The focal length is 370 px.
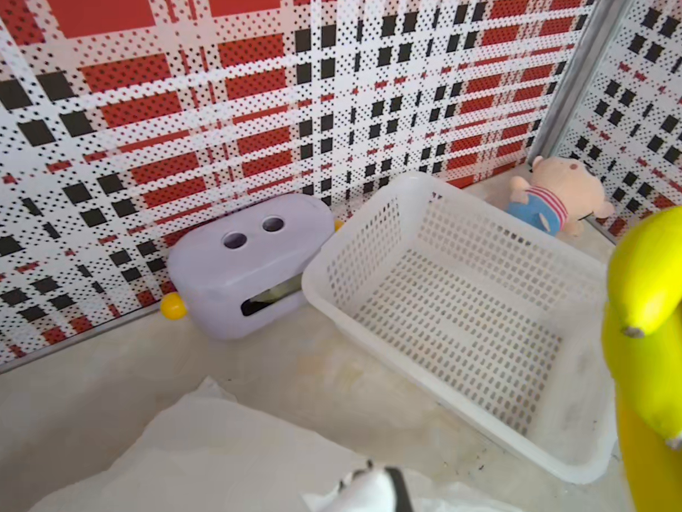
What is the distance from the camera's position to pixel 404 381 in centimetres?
46.4

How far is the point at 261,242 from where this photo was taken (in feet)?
1.488

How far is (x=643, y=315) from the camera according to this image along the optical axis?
0.129m

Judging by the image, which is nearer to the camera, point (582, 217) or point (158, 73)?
point (158, 73)

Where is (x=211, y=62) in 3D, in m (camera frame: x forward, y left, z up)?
(0.393, 0.124, 0.176)

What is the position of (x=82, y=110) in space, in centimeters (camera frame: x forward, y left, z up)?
(36.6, 22.9, 12.1)

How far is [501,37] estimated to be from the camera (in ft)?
1.785

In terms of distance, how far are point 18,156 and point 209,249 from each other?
0.175m

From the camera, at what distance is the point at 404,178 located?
54.0cm

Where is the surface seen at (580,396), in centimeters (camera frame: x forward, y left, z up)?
(39.3, -27.1, -14.9)

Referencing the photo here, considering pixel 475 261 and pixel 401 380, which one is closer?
pixel 401 380

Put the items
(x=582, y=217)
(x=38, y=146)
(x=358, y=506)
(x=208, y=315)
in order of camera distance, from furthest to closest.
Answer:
1. (x=582, y=217)
2. (x=208, y=315)
3. (x=38, y=146)
4. (x=358, y=506)

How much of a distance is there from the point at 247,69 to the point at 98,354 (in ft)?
1.200

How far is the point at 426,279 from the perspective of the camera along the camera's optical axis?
0.557 m

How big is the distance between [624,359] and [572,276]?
0.390 meters

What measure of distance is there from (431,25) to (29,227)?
0.499 meters

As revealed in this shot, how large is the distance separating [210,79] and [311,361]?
0.317 metres

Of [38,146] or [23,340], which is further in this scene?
[23,340]

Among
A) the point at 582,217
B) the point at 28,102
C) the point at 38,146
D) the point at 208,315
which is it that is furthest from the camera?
the point at 582,217

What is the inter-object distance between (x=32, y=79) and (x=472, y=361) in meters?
0.518

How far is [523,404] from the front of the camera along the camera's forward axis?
0.441m

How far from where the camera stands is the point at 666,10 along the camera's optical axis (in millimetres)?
526

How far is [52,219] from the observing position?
1.383ft
